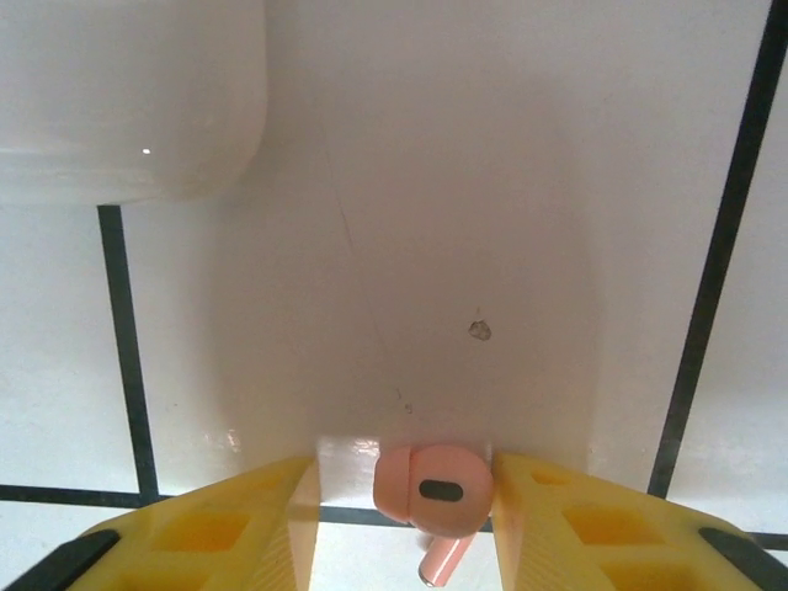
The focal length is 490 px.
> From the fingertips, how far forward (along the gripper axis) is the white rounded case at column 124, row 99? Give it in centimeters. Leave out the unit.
1.1
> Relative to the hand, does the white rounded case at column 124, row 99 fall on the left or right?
left
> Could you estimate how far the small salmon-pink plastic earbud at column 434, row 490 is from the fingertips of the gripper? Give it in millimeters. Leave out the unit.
12
